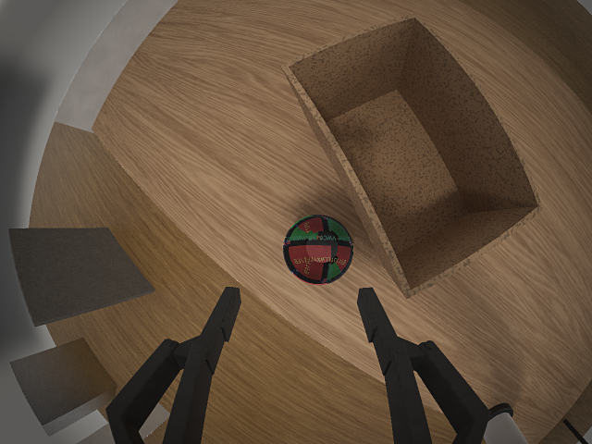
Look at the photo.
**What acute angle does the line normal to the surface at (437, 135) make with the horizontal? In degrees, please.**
0

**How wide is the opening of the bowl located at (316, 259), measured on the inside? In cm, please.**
8.4

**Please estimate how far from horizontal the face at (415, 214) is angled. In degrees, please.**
0

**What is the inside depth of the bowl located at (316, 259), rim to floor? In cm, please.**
4.3

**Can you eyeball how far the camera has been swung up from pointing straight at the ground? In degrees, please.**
14

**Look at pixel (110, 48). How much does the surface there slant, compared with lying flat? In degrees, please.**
90

